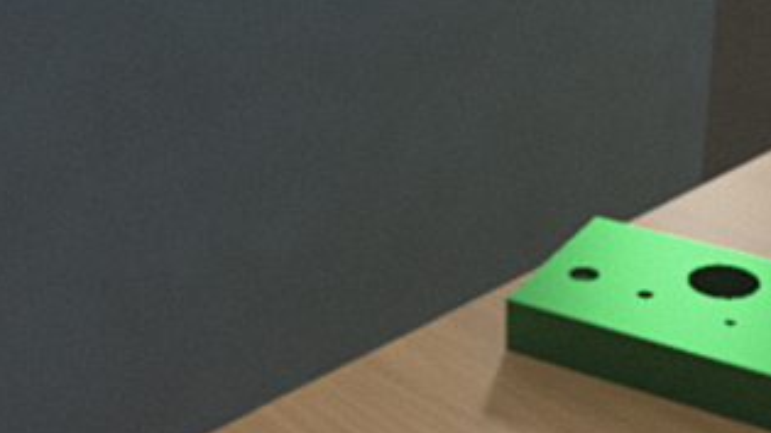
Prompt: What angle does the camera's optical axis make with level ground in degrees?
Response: 27°

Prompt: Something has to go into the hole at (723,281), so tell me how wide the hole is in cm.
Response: 3 centimetres

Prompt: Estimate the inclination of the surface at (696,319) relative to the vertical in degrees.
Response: 90°

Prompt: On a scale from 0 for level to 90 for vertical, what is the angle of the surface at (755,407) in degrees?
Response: 90°

